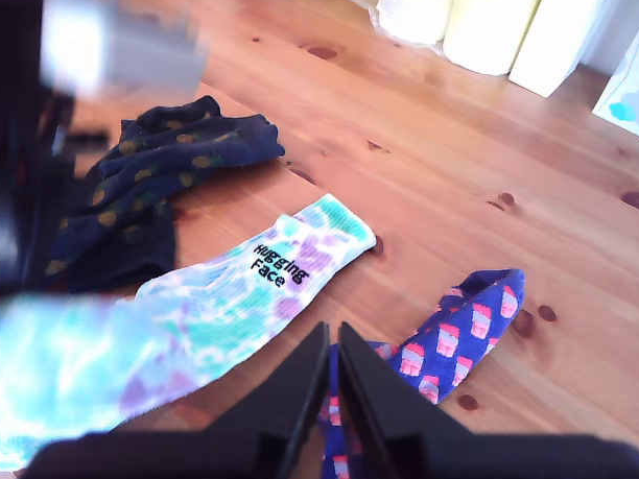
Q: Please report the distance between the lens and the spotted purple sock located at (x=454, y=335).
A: Roughly 323 mm.
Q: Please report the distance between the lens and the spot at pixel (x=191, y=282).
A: Roughly 367 mm.
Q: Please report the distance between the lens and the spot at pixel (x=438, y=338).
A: Roughly 320 mm.
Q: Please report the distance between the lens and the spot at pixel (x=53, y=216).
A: Roughly 223 mm.
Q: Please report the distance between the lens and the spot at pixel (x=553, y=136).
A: Roughly 532 mm.
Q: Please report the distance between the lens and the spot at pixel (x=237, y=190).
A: Roughly 455 mm.
